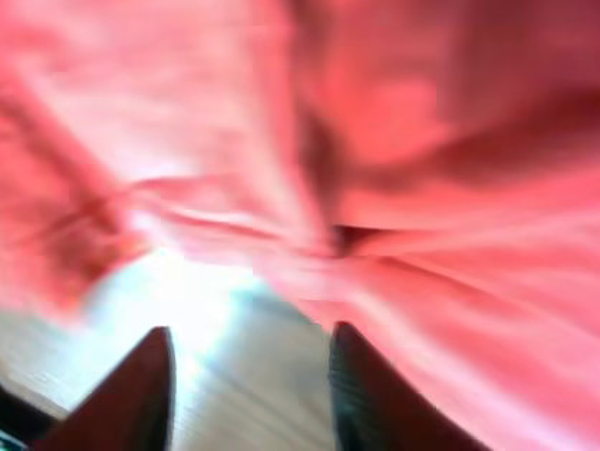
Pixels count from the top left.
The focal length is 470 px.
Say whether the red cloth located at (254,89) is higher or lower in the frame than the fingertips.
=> Higher.
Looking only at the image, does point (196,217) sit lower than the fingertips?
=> No.
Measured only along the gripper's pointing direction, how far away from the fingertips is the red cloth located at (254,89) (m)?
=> 0.087 m forward.
